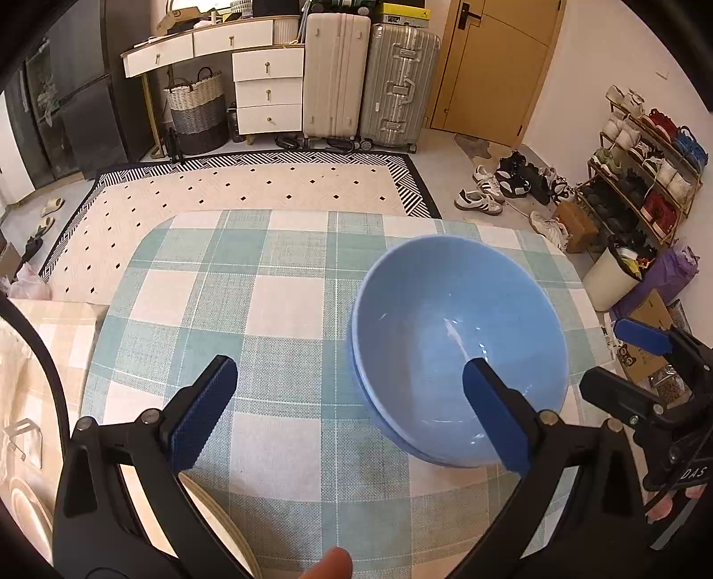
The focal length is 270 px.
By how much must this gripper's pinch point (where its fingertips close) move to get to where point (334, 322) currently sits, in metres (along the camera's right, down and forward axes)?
(-0.018, 0.019, 0.193)

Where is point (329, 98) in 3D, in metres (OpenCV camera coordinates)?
(-0.125, -1.090, 1.402)

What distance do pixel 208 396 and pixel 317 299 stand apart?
25.9cm

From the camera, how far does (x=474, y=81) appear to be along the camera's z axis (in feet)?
5.76

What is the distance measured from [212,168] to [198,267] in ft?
4.74

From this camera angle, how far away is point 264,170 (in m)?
1.46

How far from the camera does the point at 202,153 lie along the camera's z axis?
1.57 m

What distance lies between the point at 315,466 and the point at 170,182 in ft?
5.76

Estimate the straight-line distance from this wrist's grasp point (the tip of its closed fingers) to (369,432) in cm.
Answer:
17.5

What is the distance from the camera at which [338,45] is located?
112.0 cm

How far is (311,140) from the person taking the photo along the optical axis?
1635mm

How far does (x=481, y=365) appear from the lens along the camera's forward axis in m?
0.10

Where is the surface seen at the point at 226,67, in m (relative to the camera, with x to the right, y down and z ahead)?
(-0.907, -1.532, 1.395)

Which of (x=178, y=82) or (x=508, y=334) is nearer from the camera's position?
(x=508, y=334)

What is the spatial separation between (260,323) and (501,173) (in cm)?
200.3

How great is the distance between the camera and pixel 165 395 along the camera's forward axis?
23.8 centimetres

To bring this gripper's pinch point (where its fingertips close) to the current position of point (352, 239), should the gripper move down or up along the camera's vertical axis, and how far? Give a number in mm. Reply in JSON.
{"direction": "up", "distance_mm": 93}

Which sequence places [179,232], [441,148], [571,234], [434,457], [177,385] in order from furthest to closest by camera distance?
[441,148] → [571,234] → [179,232] → [177,385] → [434,457]

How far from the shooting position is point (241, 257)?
0.37 metres

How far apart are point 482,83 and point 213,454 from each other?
9.172ft

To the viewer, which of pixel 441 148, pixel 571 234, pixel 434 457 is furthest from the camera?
pixel 441 148

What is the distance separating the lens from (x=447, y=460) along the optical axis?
0.464ft

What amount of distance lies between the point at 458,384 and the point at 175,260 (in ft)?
1.36

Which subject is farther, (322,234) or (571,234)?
(571,234)

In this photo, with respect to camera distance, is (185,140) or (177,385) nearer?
(177,385)

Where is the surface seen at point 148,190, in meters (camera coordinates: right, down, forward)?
(-1.262, -0.548, 1.301)

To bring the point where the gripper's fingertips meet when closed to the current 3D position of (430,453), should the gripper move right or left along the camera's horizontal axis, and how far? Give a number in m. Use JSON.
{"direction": "right", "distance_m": 0.051}
